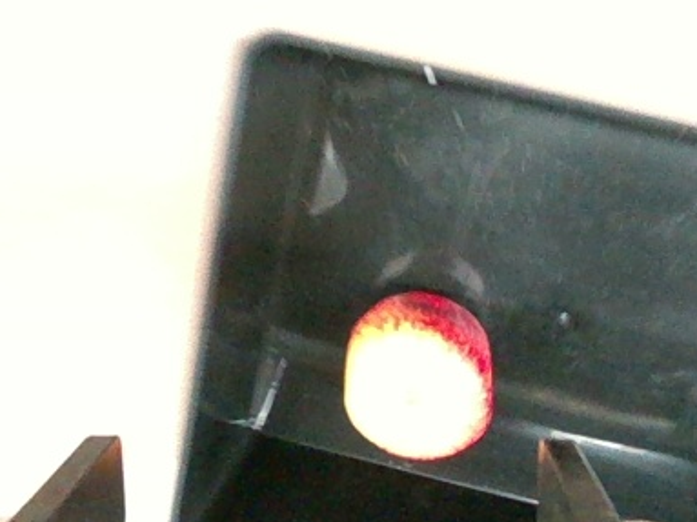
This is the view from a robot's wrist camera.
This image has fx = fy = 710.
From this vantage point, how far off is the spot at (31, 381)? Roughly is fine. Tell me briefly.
It's roughly 43 cm from the lens.
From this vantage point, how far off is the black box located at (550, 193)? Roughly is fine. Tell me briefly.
It's roughly 34 cm from the lens.
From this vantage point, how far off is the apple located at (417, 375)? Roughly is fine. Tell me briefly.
It's roughly 31 cm from the lens.
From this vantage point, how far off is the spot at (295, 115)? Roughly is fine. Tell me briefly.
It's roughly 33 cm from the lens.
